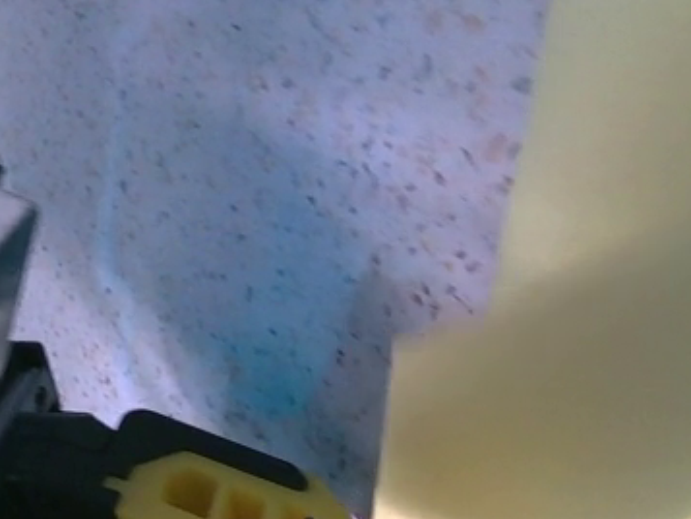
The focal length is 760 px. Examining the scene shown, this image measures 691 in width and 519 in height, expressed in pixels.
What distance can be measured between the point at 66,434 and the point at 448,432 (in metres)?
0.074

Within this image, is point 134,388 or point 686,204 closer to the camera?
point 686,204

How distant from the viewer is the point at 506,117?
0.129m

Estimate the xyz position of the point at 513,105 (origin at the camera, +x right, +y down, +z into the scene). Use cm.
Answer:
(2.7, -2.5, 12.8)

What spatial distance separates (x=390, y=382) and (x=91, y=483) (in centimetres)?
6.2

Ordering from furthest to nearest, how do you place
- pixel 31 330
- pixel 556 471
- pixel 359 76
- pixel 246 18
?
pixel 31 330 → pixel 246 18 → pixel 359 76 → pixel 556 471

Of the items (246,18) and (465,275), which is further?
(246,18)

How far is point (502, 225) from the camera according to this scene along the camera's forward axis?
0.132 meters

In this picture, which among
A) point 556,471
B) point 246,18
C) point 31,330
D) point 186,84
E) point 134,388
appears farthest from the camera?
point 31,330

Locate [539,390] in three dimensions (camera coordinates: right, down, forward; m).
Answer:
(0.032, 0.022, 0.131)

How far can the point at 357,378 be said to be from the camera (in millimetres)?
165

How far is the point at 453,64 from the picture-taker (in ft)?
0.445

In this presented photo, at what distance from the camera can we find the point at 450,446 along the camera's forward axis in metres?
0.147

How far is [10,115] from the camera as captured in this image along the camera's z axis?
31.1 cm

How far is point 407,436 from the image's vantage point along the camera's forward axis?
15.6 cm

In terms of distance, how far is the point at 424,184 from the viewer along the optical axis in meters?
0.144

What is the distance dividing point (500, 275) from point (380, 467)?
0.178ft

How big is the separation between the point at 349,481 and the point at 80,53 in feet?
0.559

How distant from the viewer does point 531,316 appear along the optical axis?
0.427 feet

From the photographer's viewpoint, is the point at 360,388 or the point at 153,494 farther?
the point at 360,388

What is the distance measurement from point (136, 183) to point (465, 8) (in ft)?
0.434

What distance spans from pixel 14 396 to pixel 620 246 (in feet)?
0.403

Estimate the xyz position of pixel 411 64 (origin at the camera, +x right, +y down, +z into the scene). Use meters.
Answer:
(0.012, -0.036, 0.143)
